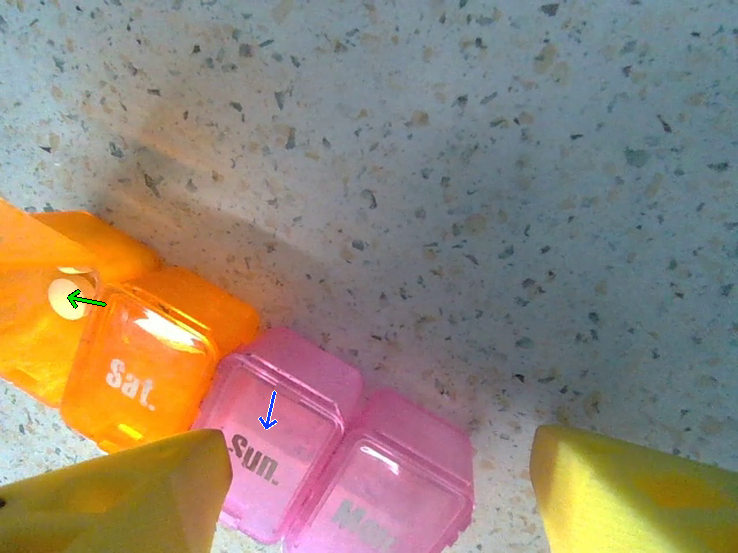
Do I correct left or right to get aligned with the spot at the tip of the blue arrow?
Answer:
left
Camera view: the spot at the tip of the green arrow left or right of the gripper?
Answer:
left
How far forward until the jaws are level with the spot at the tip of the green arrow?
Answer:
approximately 0.9 inches
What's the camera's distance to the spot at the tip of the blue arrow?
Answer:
approximately 3.6 inches
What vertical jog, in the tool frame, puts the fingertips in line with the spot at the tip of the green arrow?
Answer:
0.9 inches up
